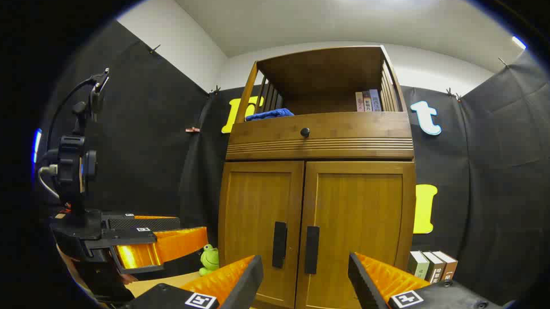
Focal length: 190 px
Comparing the point at (402,188) and the point at (215,208), the smaller distance from the camera belongs to the point at (402,188).
Straight-line distance, the point at (157,144) to the point at (336,247): 44 in.
From the lens, the point at (163,196) is about 37 in away.
Seen from the camera, the point at (442,93) lies at a depth of 32 in.
In this image, the depth of the point at (454,146) is roughly 27 in.
Seen from the camera, of the point at (336,247) and the point at (157,144) the further one is the point at (157,144).
The segment joining the point at (442,93) and the point at (163,196) has a length of 81 in.
